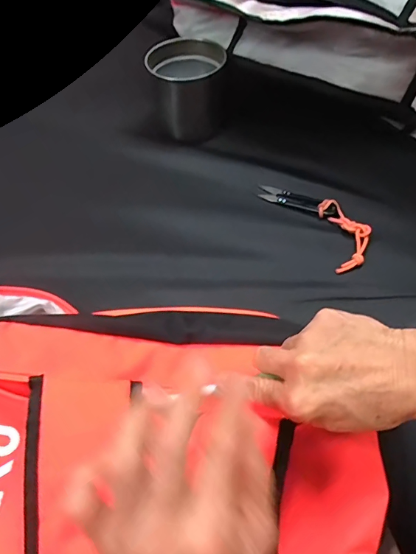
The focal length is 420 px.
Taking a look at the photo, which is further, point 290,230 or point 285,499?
point 290,230

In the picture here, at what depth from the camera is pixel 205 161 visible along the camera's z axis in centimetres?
53.8

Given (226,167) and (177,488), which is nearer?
(177,488)

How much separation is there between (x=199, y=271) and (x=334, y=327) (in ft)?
0.695

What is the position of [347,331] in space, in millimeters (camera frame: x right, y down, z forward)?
(93, 36, 277)

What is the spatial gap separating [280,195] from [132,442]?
37.7 cm

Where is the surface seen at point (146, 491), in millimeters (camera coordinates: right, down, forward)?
(-28, 98, 190)

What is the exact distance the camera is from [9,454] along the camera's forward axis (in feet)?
1.073

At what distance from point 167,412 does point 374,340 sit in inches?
5.85

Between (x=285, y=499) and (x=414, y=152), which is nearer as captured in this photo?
(x=285, y=499)

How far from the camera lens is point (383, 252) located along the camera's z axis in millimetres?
449

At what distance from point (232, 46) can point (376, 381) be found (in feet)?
1.536

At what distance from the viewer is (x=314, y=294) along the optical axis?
43.7cm

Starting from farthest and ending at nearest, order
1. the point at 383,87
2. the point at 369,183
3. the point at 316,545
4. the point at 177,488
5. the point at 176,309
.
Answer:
1. the point at 369,183
2. the point at 383,87
3. the point at 176,309
4. the point at 316,545
5. the point at 177,488

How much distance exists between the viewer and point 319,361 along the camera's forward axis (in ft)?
0.871

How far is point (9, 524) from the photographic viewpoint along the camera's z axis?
300 mm

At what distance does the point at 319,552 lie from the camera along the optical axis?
29.6cm

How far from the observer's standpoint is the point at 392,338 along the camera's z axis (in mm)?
276

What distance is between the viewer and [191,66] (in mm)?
558

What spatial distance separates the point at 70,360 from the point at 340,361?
8.38 inches

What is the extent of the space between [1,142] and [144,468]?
545 mm

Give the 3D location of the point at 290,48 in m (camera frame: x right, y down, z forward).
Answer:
(0.100, -0.275, 0.501)

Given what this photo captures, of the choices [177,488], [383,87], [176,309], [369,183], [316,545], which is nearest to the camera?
[177,488]
